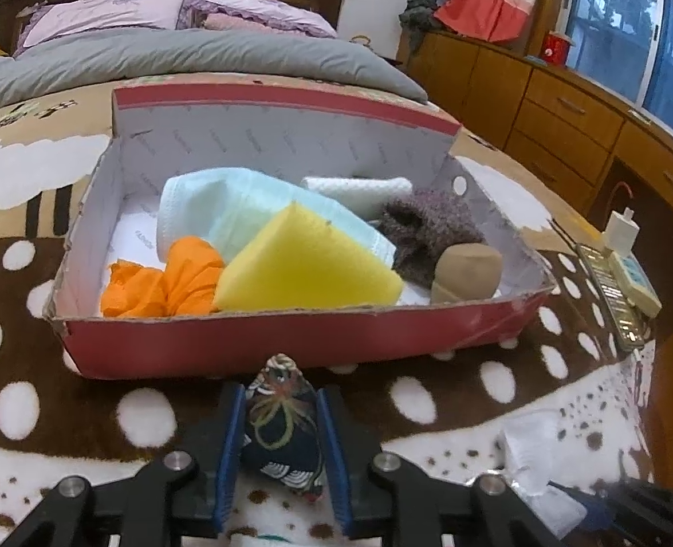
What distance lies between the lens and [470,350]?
211 mm

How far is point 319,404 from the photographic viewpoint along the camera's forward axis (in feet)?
0.355

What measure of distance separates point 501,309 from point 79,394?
0.219 meters

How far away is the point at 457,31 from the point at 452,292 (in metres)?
2.122

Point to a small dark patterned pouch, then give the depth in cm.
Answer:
(283, 425), 10.7 cm

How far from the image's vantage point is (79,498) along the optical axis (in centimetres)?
4.7

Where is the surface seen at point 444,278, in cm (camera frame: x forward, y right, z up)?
(20.2, 6.4, -0.2)

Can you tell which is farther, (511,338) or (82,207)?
(511,338)

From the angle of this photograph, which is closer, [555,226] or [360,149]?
[360,149]

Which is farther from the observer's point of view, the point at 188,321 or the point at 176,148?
the point at 176,148

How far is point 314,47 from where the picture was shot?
859 mm

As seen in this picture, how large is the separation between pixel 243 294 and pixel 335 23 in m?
2.323

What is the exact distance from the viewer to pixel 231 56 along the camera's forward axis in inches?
29.71

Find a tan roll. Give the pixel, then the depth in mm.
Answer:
(466, 270), 194 mm

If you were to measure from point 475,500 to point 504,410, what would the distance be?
0.459 feet

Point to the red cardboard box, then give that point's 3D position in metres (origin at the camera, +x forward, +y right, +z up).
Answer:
(291,334), at (0.139, -0.018, -0.024)

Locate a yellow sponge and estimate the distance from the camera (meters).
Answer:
[308,270], 0.135 meters

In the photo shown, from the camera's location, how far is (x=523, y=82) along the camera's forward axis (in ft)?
4.230

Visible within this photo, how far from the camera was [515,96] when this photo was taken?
1.350 metres

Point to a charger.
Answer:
(621, 233)

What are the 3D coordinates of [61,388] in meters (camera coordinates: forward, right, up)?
(0.117, -0.124, -0.051)

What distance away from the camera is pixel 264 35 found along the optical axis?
0.823 m
